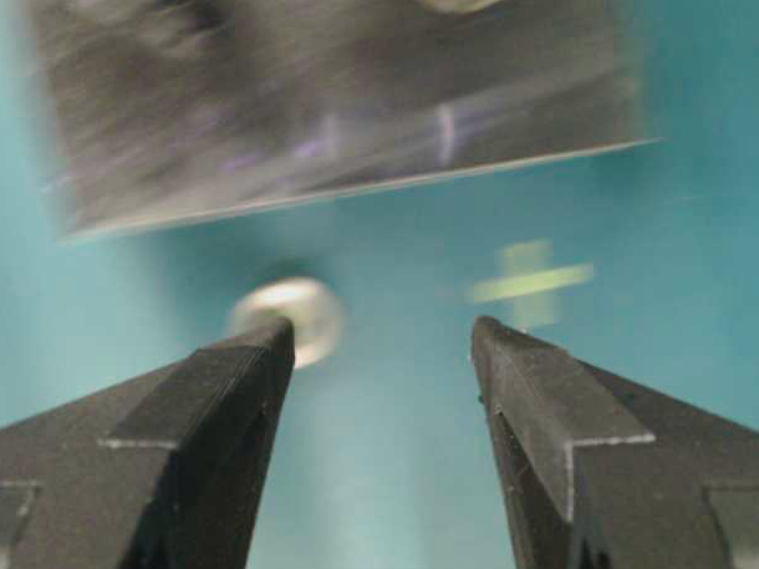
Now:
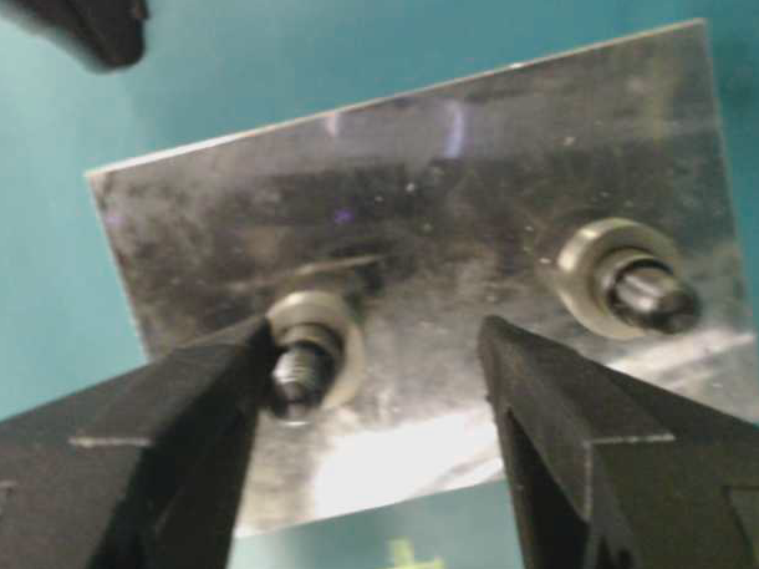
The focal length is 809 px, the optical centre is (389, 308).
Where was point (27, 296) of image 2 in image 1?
out of view
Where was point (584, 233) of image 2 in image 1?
out of view
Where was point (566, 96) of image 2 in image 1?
out of view
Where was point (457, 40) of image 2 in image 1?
out of view
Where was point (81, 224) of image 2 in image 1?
out of view
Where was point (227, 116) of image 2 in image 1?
out of view
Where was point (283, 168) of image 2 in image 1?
out of view
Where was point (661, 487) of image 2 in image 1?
on the gripper
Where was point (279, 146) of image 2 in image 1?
out of view
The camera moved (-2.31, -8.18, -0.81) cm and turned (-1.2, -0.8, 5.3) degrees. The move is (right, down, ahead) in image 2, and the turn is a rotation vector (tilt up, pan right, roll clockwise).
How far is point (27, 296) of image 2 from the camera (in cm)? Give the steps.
Match in image 1: out of view, so can't triangulate
Depth ≈ 22.2 cm
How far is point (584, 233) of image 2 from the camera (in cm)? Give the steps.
Match in image 1: out of view, so can't triangulate
Depth ≈ 17.6 cm
